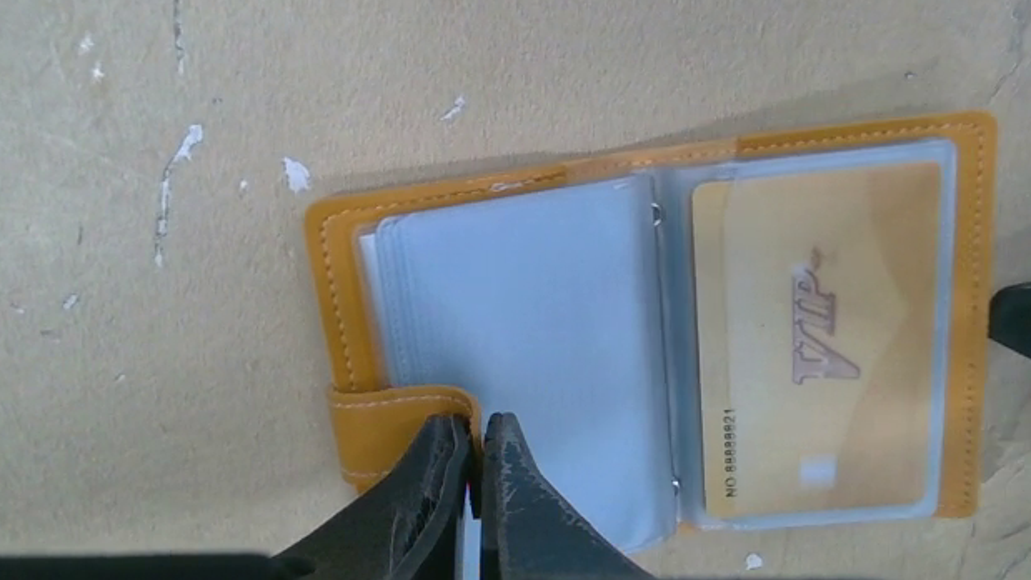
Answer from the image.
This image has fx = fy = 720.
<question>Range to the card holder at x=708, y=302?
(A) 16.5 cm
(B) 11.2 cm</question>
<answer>A</answer>
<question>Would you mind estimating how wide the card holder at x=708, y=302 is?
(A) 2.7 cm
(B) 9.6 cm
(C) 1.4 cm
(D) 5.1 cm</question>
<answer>B</answer>
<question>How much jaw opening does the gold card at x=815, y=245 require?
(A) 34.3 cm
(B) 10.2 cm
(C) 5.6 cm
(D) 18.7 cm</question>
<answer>C</answer>
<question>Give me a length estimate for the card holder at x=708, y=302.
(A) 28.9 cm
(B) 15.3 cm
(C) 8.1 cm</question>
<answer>B</answer>
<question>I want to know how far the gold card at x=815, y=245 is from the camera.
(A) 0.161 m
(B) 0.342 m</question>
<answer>A</answer>
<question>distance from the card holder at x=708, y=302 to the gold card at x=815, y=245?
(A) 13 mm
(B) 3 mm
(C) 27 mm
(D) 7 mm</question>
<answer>C</answer>
